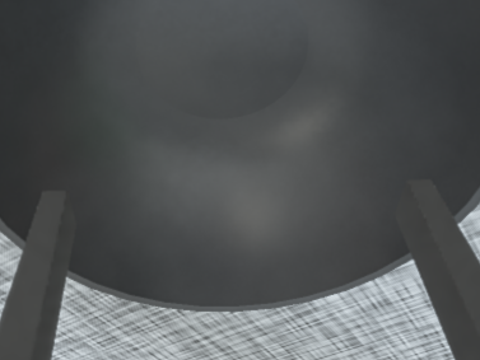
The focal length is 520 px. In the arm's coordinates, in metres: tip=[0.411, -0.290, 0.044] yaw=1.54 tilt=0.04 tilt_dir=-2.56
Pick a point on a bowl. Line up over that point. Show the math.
Bowl: at (234, 69)
Going straight down, the gripper lands at: (224, 64)
Offset right in the image ≈ 0.004 m
Offset up in the image ≈ -0.002 m
Image right, in the arm's axes = (cos(yaw), sin(yaw)) = (cos(1.54), sin(1.54)) = (0.031, 1.000)
Image up, in the arm's axes = (-sin(yaw), cos(yaw)) = (-1.000, 0.031)
Move = offset right × image right + offset up × image up = 0.004 × (0.031, 1.000) + (-0.002) × (-1.000, 0.031) = (0.002, 0.004) m
Target = tip + move = (0.411, -0.290) + (0.002, 0.004) = (0.413, -0.286) m
Length of the move = √(0.002² + 0.004²) = 0.004 m
Lined up before the move (within 0.02 m)? 0.004 < 0.02, so yes
